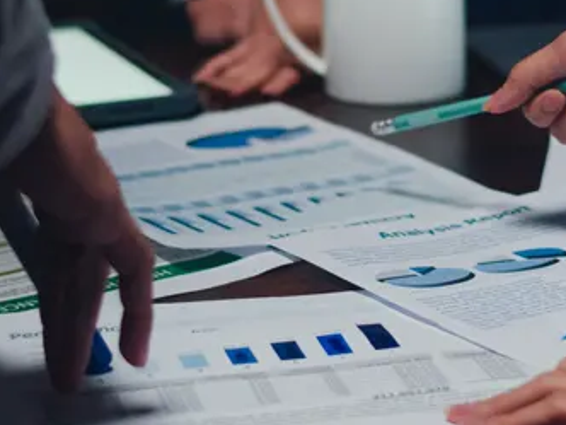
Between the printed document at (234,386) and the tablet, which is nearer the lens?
printed document
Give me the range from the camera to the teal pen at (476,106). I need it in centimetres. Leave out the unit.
136
